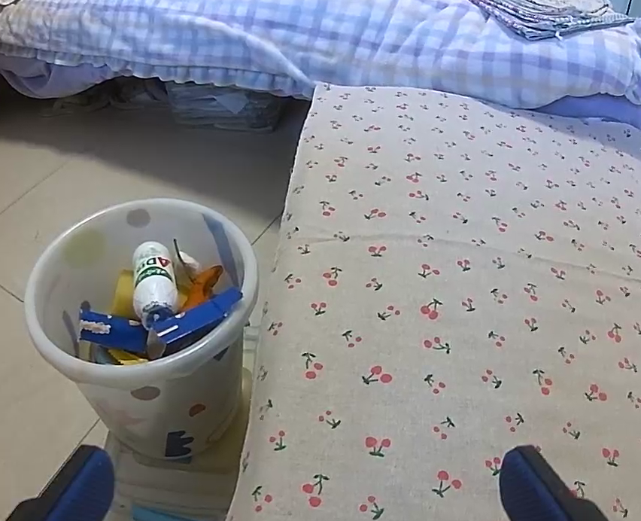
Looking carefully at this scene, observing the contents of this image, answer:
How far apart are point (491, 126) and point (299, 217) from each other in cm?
27.7

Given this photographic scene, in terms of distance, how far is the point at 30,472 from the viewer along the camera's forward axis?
0.468m

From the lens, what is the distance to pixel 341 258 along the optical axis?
31.9cm

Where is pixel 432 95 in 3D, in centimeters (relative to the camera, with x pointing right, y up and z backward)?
(13.6, 20.5, -53.4)

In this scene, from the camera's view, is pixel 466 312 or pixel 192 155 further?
pixel 192 155

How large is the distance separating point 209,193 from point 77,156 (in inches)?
15.65

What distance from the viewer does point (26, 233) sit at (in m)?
0.790

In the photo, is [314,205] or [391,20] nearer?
[314,205]

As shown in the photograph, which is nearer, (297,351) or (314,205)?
(297,351)

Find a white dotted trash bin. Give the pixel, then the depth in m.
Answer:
(84,283), 0.353 m

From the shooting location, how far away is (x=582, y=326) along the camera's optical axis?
0.946 ft

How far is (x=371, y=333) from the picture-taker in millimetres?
273

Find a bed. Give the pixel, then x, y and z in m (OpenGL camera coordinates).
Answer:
[287,12], at (-0.042, 0.341, -0.570)

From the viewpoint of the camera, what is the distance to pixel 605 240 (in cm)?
36.4

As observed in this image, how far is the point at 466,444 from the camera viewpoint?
0.730ft

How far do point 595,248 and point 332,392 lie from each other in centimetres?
27.1

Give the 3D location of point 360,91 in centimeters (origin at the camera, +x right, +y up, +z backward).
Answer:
(4.8, 20.3, -52.9)

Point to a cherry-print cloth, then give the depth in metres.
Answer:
(513, 313), 0.293 metres

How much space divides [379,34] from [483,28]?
0.424 ft

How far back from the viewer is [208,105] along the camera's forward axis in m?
1.001

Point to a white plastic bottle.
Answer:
(153, 283)
